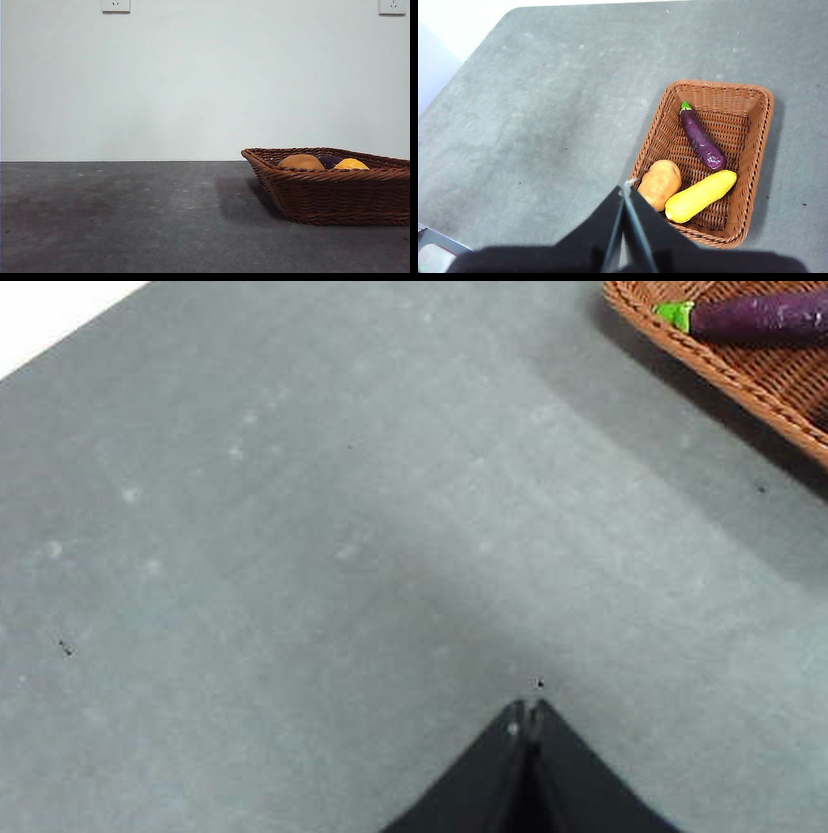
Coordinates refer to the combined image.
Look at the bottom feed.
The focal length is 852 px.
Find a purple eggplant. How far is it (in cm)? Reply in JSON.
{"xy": [796, 312], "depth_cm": 54.8}
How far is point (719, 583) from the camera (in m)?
0.523
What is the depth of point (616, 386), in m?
0.611
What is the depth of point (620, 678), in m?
0.503
